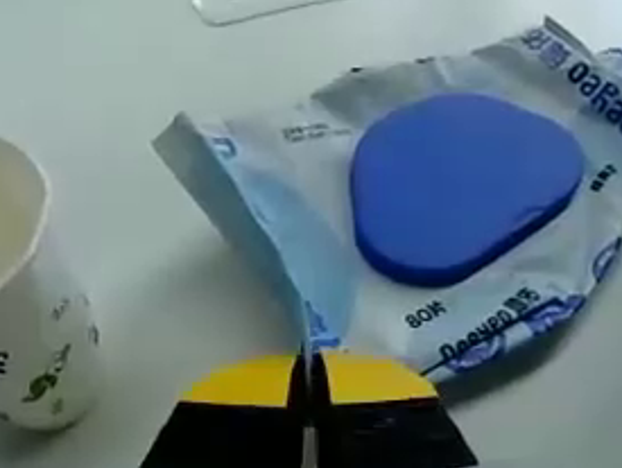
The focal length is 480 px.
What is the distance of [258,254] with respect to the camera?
14.9 cm

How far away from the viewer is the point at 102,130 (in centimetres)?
22.9

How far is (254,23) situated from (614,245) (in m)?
0.256

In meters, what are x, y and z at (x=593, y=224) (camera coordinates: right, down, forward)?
(0.113, 0.001, 0.168)

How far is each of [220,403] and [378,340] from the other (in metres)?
0.059

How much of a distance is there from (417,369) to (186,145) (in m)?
0.100

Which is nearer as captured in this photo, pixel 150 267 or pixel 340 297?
pixel 340 297

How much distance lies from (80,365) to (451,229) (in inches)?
4.91

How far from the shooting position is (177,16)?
11.97 inches

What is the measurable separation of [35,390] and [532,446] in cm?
15.3

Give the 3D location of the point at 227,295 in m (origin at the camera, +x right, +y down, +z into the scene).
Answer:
(-0.031, 0.023, 0.175)

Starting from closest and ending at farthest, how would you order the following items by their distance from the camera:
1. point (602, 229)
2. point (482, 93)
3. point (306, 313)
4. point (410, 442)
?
point (410, 442)
point (306, 313)
point (602, 229)
point (482, 93)

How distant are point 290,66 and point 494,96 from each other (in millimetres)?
121

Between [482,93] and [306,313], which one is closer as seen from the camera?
[306,313]

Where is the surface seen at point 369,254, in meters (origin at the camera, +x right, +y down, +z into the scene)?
(0.019, 0.007, 0.153)

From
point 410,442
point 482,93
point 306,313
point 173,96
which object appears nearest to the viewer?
point 410,442

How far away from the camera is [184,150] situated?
150 mm

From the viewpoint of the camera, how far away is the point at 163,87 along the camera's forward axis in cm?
25.3

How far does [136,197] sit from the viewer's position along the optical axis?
0.665 feet

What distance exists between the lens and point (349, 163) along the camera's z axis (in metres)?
0.174

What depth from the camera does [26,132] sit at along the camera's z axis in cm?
22.8

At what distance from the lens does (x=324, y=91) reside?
191mm

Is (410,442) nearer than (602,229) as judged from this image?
Yes
